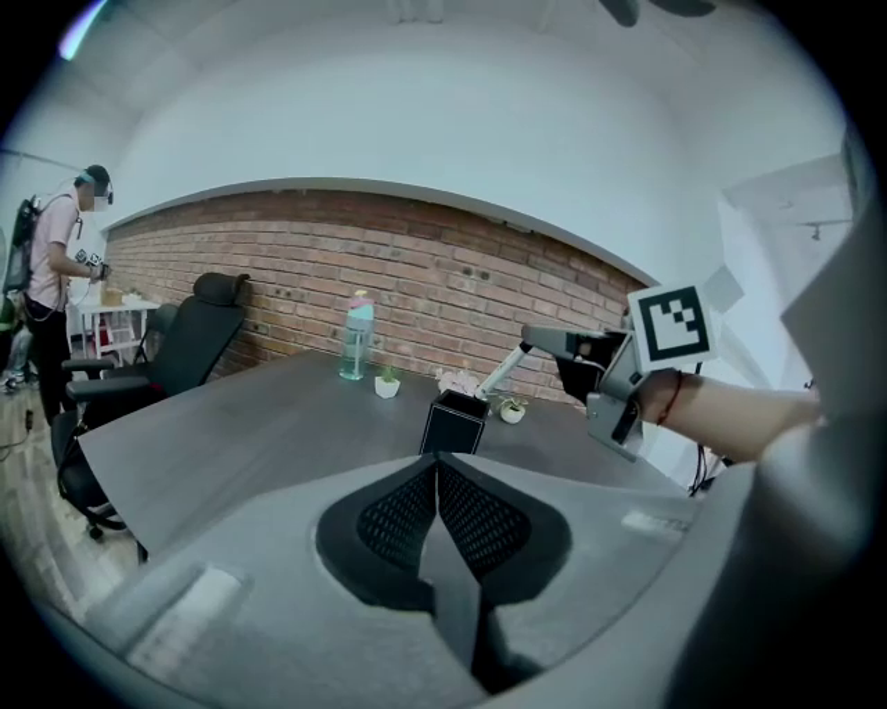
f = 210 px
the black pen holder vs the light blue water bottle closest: black pen holder
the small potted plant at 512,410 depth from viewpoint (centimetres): 58
